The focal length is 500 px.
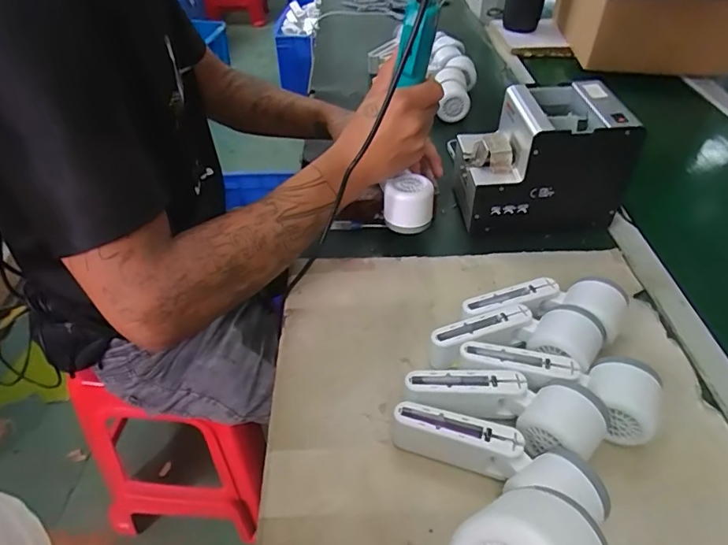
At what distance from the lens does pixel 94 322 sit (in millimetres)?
643

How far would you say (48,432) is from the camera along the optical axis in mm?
1260

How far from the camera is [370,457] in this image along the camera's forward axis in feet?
1.403

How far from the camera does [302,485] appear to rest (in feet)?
1.345

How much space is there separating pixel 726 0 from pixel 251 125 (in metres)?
0.811

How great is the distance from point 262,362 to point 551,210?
0.422 m

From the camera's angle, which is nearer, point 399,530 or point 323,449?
point 399,530

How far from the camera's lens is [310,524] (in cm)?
38.7

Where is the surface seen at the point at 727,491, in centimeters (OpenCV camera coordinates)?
(28.8, 17.4, 39.5)

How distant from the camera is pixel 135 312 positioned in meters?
0.439

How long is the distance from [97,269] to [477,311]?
350mm

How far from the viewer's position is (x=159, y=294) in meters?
0.437

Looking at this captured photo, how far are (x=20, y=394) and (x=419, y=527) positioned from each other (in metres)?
1.283

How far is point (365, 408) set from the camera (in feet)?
1.512

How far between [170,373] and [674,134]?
1.109 meters

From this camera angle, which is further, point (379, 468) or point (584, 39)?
point (584, 39)

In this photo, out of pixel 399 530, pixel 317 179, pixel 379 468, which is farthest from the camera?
pixel 317 179

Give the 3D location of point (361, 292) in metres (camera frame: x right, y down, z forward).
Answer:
(-0.003, 0.023, 0.579)

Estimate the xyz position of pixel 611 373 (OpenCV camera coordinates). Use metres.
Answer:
(0.209, 0.086, 0.423)

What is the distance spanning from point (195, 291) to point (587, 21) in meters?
0.973

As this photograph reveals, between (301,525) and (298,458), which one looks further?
(298,458)

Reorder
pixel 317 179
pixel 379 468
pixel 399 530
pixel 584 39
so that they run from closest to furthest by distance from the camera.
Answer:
pixel 399 530 < pixel 379 468 < pixel 317 179 < pixel 584 39

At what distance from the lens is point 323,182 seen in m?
0.520
